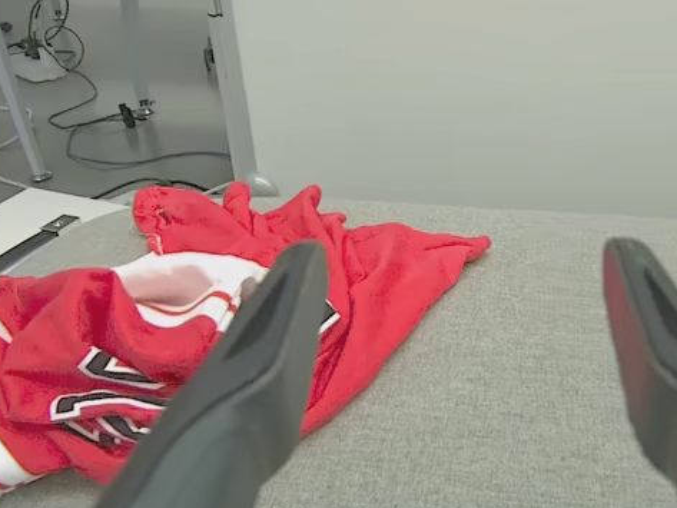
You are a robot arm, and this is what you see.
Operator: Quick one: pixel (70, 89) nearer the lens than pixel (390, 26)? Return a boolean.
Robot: false
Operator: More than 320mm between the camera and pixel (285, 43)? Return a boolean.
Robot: true
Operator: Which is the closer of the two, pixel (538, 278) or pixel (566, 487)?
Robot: Comparing pixel (538, 278) with pixel (566, 487), the nearer to the camera is pixel (566, 487).
